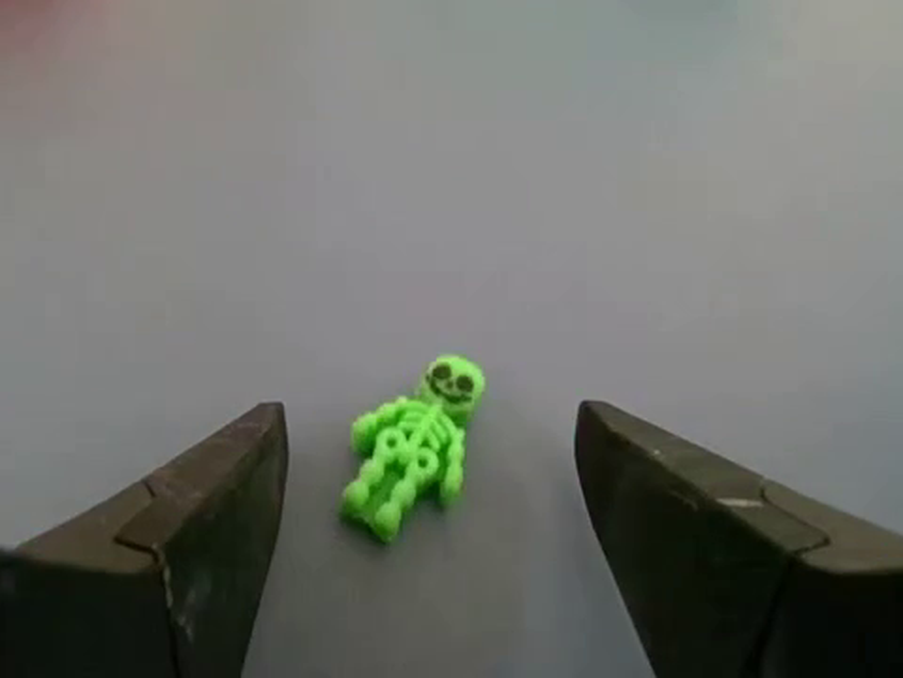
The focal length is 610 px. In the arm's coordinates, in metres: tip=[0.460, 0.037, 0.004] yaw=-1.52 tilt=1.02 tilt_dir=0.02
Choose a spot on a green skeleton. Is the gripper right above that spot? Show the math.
Green skeleton: pixel (414, 458)
Going straight down, the gripper lands at: (433, 441)
Gap right in the picture ≈ -0.003 m
Gap up in the picture ≈ -0.005 m
Picture right, in the arm's axes = (cos(yaw), sin(yaw)) = (cos(-1.52), sin(-1.52)) = (0.051, -0.999)
Picture up, in the arm's axes = (-sin(yaw), cos(yaw)) = (0.999, 0.051)
Move = gap right × picture right + gap up × picture up = -0.003 × (0.051, -0.999) + (-0.005) × (0.999, 0.051) = (-0.005, 0.003) m
New position = tip + move = (0.460, 0.037) + (-0.005, 0.003) = (0.455, 0.040) m
Length of the move = √((-0.005)² + 0.003²) = 0.006 m
Lined up (within 0.02 m)? 0.006 < 0.02, so yes
